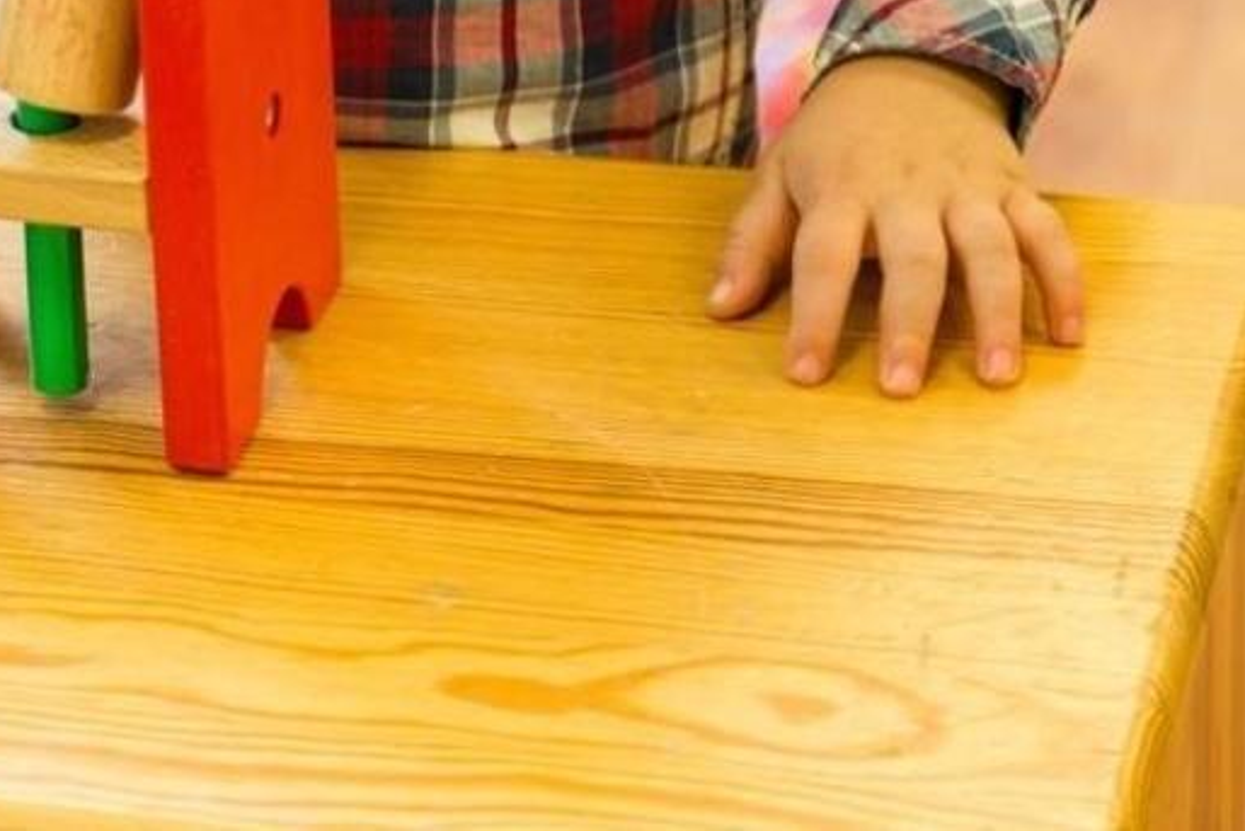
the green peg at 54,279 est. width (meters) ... 0.01
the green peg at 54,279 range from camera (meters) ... 1.21
